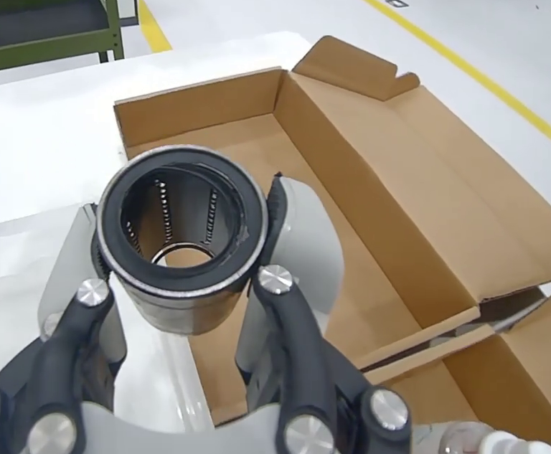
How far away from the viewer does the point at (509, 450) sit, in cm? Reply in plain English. Looking through the camera, the point at (509, 450) is about 17.7 cm away.
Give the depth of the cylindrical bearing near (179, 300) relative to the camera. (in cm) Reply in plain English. In this image, the depth of the cylindrical bearing near (179, 300) is roughly 9.3 cm.
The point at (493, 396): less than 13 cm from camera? nope
